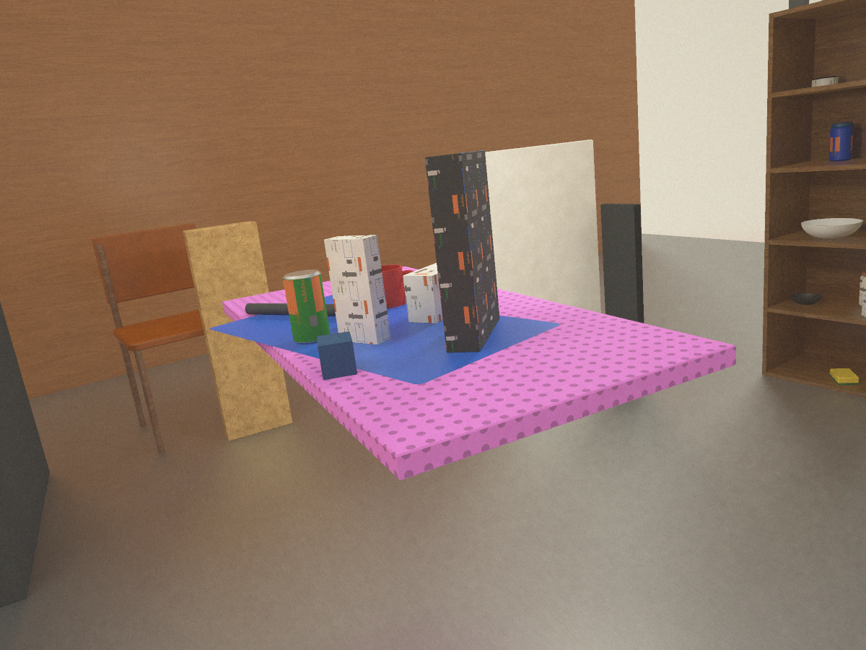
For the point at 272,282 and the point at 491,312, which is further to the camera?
the point at 272,282

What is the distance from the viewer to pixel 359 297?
1069mm

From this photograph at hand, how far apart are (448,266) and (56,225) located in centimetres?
323.7

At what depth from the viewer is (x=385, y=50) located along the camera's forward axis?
14.270 feet

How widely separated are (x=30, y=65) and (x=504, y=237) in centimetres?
262.1

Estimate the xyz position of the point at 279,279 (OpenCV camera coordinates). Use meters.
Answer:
(-0.994, -0.297, 4.174)

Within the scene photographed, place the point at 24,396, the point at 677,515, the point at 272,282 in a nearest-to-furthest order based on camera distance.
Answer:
the point at 677,515, the point at 24,396, the point at 272,282

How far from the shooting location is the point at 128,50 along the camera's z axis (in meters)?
3.50

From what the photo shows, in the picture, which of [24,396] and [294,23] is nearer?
[24,396]

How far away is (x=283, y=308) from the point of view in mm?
1362

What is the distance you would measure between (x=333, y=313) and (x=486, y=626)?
779 mm

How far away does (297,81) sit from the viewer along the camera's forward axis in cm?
404.7

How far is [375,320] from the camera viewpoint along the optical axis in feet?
3.50

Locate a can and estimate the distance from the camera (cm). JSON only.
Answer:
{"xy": [306, 305], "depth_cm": 110.8}

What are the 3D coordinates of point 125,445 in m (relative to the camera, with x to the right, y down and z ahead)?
(-1.289, 0.503, 2.696)

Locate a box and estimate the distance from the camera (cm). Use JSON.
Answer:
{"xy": [358, 287], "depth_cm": 106.4}

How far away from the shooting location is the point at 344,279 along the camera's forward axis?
3.534 feet

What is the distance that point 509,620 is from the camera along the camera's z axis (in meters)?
1.45

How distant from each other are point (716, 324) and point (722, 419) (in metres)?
1.23
